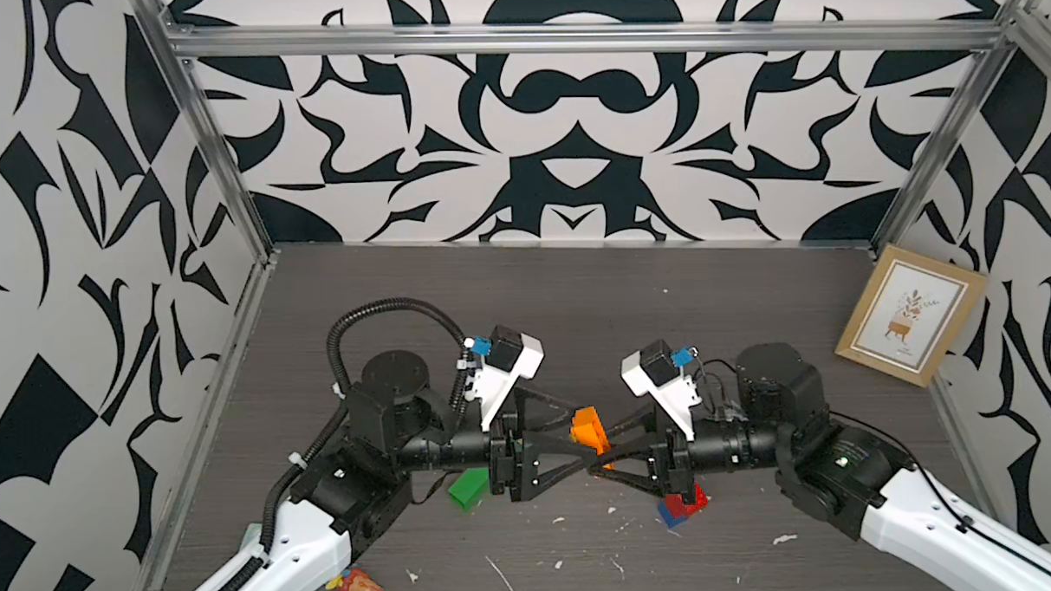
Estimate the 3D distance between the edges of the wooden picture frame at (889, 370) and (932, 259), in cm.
18.7
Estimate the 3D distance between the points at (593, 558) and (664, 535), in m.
0.105
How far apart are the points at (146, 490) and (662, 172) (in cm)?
94.4
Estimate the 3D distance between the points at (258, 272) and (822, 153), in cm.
105.2
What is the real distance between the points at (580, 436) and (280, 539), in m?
0.279
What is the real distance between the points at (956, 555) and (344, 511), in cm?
47.1
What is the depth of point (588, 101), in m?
1.054
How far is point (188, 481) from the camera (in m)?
0.990
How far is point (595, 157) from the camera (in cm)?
114.8
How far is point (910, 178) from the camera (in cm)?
114.7
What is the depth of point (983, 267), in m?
1.003
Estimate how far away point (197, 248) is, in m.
1.068
